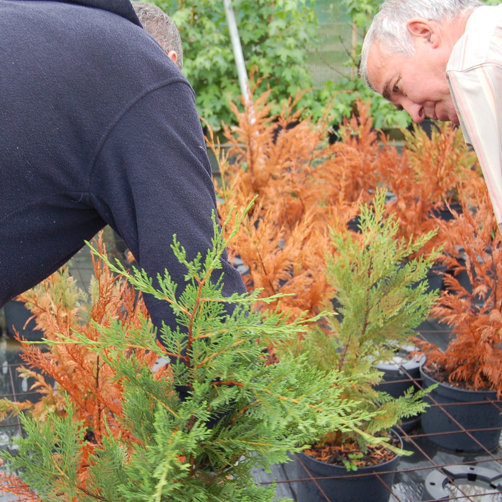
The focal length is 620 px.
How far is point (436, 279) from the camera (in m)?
4.027
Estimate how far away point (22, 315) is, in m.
3.789
